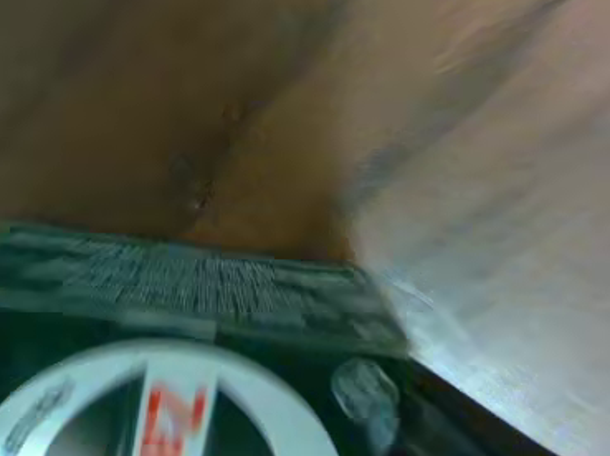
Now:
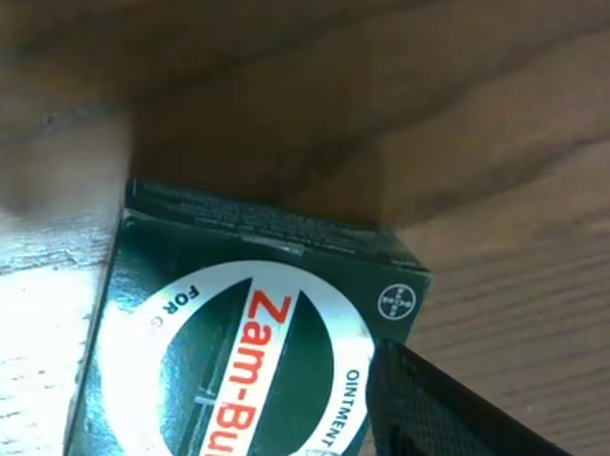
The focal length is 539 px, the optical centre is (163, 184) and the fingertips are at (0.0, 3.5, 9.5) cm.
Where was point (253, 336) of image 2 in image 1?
[156, 454]
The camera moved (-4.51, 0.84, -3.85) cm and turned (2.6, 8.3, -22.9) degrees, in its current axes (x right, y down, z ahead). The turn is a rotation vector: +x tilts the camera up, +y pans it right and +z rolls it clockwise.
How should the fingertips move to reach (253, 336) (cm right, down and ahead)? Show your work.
In image 1: (156, 454)
Lens distortion: small
With the camera's turn undone = (156, 454) rotated by (-2.6, -8.3, 22.9) degrees = (-38, 451)
Disparity in x = -38 - 253 = -291 px
Pixels from centre = -38 - 163 = -201 px
Depth = (focal length × move right - pixels from centre × move ahead) / disparity = (539 × (-4.51) - (-201) × (-3.85)) / (-291) = (-2430.89 - 773.85) / (-291) = -3204.74 / (-291) = 11.0 cm
Right of the camera = (x - centre x) × depth / focal length = (253 - 163) × 11.0 / 539 = 1.8 cm
Down from the camera = (y - centre y) × depth / focal length = (336 - 184) × 11.0 / 539 = 3.1 cm
Offset = (right, down, depth) - fingertips = (1.8, 3.1, 11.0) - (0.0, 3.5, 9.5) = (1.8, -0.4, 1.5) cm
Would the fingertips close on that exact spot? no
